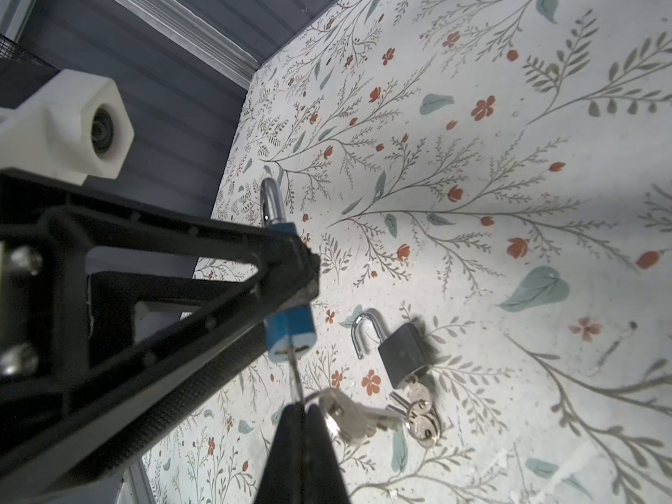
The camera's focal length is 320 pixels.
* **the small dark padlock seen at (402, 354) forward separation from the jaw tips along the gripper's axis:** 4 inches.
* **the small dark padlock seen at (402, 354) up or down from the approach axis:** It's down.
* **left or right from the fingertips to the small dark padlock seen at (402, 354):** Right.
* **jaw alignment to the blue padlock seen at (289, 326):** 0 inches to the left / 1 inch up.
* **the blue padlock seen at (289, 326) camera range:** 4 inches.
